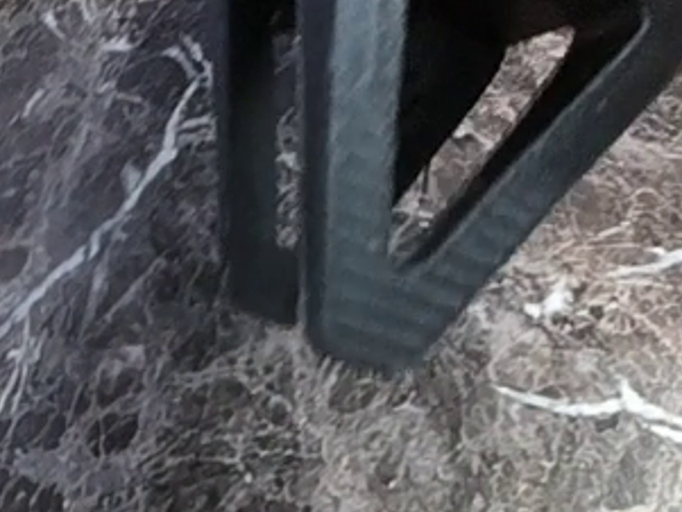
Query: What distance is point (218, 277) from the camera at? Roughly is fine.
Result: 277 millimeters or so.
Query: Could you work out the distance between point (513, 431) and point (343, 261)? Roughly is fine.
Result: Best guess: 167 millimeters.
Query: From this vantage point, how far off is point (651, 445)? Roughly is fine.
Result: 239 millimeters from the camera.
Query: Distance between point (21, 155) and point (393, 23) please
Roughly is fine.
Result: Roughly 259 millimeters.
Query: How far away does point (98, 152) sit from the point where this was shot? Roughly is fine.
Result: Close to 306 millimeters.
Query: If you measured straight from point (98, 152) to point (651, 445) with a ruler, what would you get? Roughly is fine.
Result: I get 237 millimeters.
